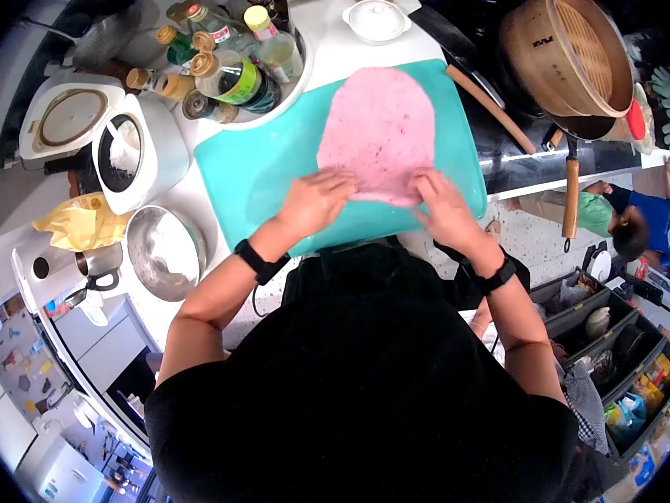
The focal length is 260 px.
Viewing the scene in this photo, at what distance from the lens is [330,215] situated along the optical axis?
1.243 ft

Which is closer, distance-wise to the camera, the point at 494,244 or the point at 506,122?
the point at 494,244

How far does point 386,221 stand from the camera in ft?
1.738

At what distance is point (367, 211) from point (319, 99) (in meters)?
0.263

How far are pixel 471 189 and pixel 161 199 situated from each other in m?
0.748

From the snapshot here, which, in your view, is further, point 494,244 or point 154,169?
point 154,169

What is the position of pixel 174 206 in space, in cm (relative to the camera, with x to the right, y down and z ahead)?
(-40.4, -11.3, 55.2)

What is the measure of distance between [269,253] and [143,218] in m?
0.447

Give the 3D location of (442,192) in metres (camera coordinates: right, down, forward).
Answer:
(0.160, -0.088, 0.353)

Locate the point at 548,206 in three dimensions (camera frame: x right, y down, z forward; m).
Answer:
(1.128, -0.238, 0.997)

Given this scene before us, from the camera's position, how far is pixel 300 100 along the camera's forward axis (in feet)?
1.571

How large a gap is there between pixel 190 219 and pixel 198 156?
156mm

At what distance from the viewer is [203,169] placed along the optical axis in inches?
21.17

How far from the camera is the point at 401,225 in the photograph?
0.530 meters

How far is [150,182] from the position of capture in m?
0.407

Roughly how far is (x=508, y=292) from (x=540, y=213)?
3.639 ft

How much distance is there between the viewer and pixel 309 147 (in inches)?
19.65

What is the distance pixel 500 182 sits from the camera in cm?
49.4

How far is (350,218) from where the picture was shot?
0.537 m

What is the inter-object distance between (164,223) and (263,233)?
100.8cm
